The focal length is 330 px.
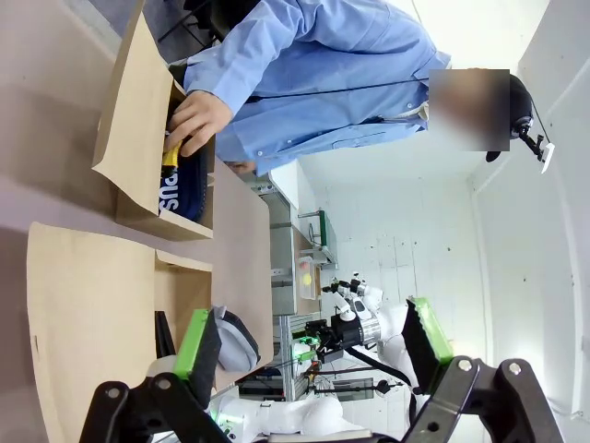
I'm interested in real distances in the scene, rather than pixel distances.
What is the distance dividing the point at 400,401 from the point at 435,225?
195.6 centimetres

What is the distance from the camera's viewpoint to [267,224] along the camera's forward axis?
1266mm

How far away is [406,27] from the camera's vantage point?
25.13 inches

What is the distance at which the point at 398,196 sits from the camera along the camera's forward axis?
3.66m

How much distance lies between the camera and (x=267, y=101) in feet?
2.50

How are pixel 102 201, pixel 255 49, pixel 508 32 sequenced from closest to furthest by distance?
pixel 102 201
pixel 255 49
pixel 508 32

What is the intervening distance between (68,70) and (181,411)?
489 millimetres

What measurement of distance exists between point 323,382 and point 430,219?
6.919ft

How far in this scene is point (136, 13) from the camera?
31.4 cm

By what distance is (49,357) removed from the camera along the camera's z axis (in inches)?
9.27

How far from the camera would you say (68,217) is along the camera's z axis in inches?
14.64

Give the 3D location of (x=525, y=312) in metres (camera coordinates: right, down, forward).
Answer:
(2.062, 0.767, 2.417)

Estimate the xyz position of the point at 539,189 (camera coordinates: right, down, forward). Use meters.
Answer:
(1.988, -0.298, 2.193)

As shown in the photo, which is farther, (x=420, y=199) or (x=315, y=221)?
(x=420, y=199)

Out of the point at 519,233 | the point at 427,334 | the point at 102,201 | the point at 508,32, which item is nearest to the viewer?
the point at 427,334

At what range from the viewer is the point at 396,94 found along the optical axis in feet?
2.41

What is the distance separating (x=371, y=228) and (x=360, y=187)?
500 millimetres

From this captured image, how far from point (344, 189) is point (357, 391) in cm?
222.2

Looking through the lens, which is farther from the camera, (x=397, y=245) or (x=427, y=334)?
(x=397, y=245)

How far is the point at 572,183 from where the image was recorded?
5.706 ft

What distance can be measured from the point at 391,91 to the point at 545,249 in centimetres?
232.6

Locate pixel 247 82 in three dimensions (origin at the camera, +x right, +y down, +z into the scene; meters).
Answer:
(-0.083, -0.252, 0.547)

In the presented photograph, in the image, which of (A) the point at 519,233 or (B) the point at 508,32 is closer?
(B) the point at 508,32
